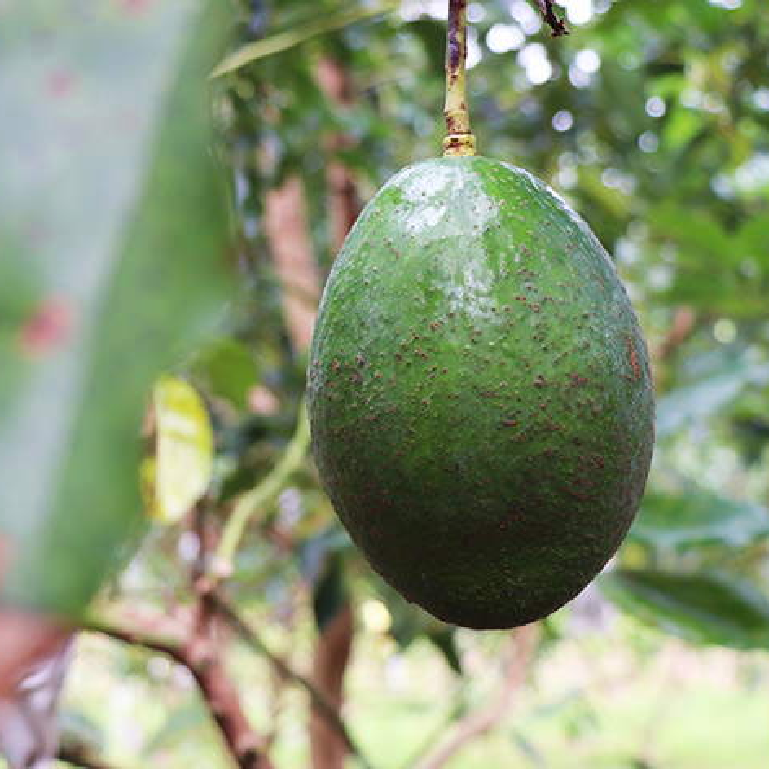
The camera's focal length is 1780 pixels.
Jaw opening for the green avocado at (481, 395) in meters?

about 0.086 m

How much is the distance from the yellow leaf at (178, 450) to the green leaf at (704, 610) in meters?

about 0.237 m

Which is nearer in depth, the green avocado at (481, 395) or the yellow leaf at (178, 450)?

the green avocado

